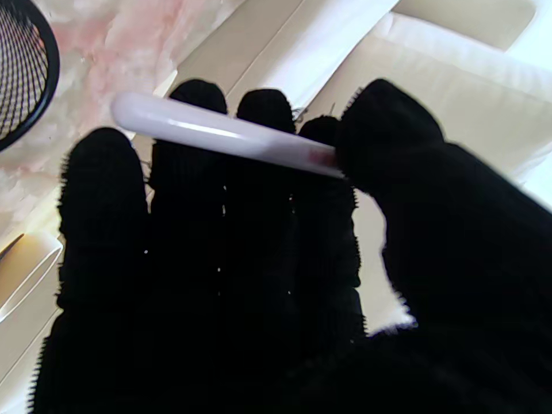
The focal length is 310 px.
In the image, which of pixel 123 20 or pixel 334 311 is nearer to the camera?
pixel 334 311

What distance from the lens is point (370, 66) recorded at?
359 mm

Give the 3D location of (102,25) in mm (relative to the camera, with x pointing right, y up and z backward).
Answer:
(-144, 150, -248)

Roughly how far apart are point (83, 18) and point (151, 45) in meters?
0.084

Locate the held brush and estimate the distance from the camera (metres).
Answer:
(217, 134), 0.084 metres

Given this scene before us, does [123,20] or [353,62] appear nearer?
[123,20]

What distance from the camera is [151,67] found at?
335 millimetres

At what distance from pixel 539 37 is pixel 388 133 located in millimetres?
410

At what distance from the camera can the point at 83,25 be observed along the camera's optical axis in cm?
23.4

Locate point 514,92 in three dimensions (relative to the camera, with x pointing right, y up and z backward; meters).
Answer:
(0.232, 0.112, -0.320)

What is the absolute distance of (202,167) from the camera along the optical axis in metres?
0.088

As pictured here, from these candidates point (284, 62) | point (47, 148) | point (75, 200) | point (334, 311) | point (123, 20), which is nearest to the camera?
point (75, 200)

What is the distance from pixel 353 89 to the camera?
35.7 cm

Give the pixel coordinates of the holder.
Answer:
(46, 74)

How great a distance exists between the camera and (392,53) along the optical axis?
14.07 inches

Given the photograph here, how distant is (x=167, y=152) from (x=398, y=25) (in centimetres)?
37.5

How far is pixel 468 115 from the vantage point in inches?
12.85

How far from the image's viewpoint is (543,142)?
313 millimetres

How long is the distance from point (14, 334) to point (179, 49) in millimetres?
384
